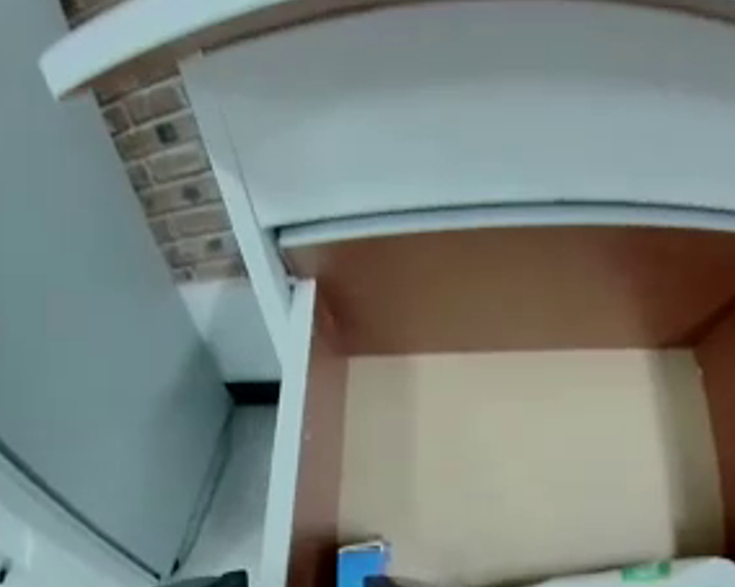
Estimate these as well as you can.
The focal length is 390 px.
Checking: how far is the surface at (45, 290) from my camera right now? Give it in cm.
45.1
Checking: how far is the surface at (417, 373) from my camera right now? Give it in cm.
31.5
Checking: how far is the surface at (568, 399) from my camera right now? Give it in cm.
29.4
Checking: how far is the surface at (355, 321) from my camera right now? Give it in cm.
27.0
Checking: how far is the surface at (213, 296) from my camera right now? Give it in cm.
90.3
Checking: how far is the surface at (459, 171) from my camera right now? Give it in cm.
14.9
